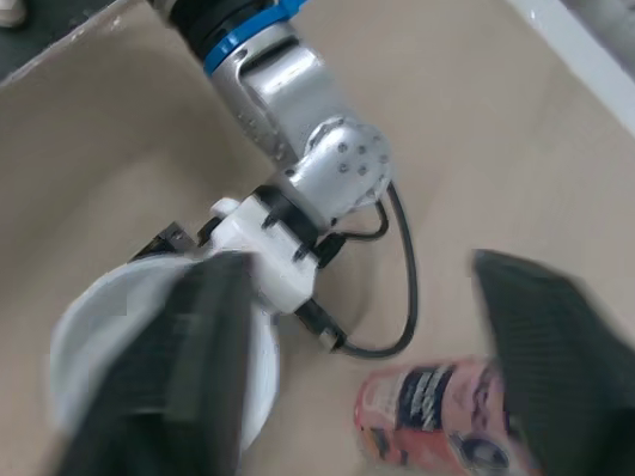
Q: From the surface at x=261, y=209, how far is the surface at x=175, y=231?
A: 5.0 cm.
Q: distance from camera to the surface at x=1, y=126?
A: 25.7 cm.
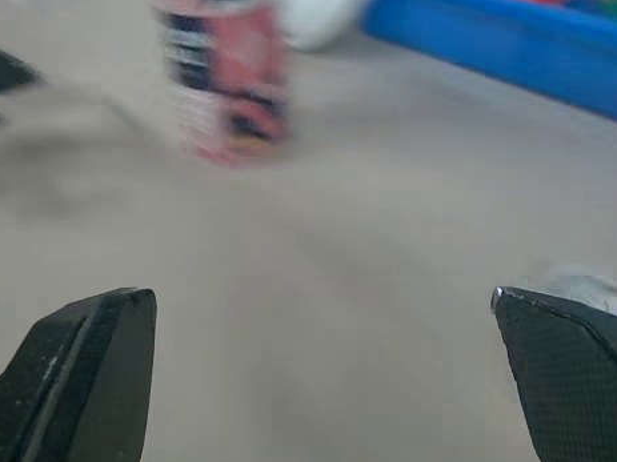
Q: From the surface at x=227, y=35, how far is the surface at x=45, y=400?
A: 24.4 cm.
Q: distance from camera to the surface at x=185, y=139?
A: 35.0 cm.
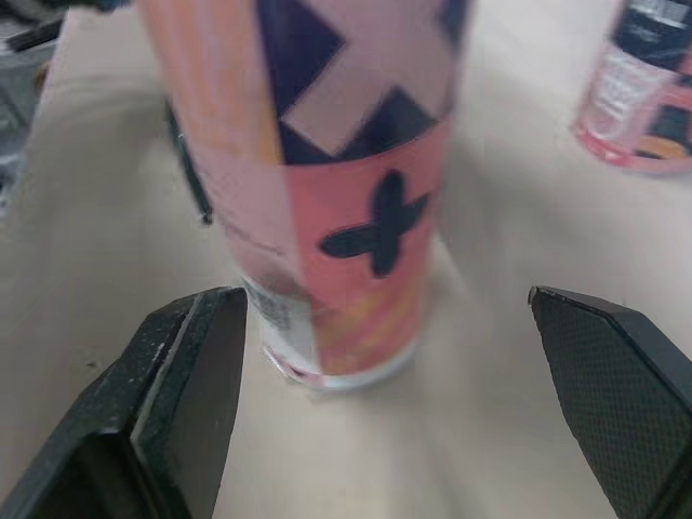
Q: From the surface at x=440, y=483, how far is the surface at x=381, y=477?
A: 1.7 cm.
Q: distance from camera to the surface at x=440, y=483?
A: 11.9 cm.
